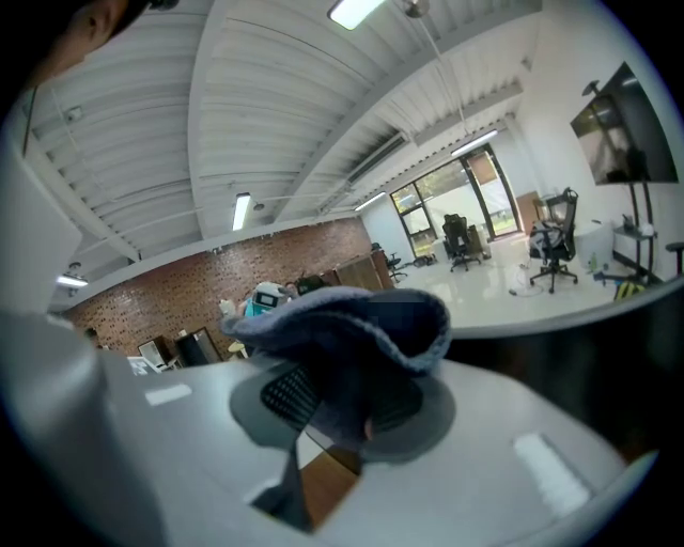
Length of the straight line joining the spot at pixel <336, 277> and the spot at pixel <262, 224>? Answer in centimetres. 239.2 centimetres
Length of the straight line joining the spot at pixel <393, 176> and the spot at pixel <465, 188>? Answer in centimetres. 213.6 centimetres
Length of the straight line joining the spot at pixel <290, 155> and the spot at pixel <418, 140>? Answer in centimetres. 249.2 centimetres
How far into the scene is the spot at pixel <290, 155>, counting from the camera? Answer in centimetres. 202.6 centimetres
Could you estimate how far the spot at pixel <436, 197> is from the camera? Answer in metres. 4.264 metres
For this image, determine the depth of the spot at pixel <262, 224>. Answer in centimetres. 369.7 centimetres
